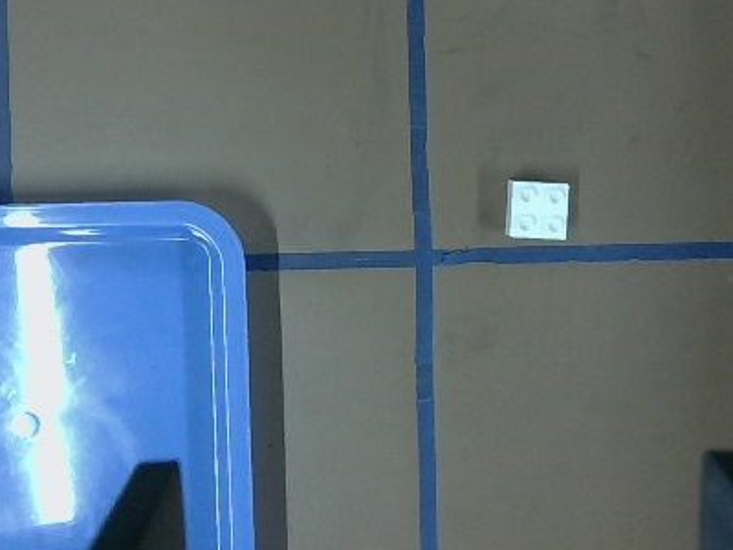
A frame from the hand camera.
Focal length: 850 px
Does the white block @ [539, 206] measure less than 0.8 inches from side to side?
no

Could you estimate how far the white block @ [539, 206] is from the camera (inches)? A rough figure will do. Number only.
19

